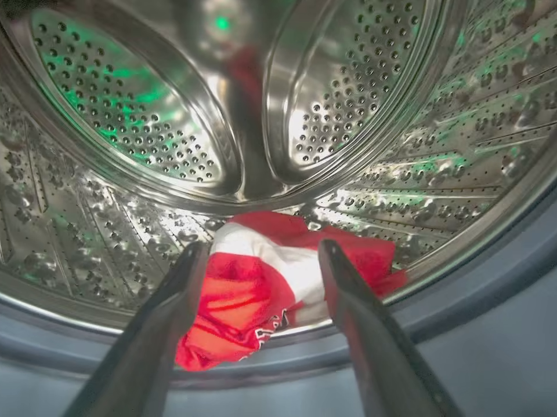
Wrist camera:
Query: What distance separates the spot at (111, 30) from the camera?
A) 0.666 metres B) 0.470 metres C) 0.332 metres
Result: C)
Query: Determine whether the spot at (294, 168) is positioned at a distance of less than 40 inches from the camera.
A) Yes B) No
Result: A)
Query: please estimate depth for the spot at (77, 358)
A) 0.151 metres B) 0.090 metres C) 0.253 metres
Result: A)
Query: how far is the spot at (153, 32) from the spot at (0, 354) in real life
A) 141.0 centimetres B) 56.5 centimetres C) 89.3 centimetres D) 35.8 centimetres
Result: D)
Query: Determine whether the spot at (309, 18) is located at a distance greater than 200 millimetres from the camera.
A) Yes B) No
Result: A)
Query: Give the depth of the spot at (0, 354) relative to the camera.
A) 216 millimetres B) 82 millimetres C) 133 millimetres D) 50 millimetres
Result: C)
